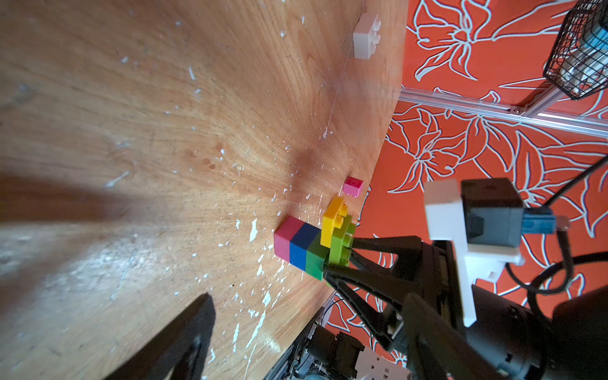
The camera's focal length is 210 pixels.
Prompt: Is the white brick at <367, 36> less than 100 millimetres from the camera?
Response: no

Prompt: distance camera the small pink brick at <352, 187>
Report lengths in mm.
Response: 413 millimetres

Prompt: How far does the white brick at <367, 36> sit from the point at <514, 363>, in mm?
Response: 303 millimetres

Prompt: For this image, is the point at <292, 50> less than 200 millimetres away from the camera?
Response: yes

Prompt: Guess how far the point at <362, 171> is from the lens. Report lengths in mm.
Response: 560 millimetres

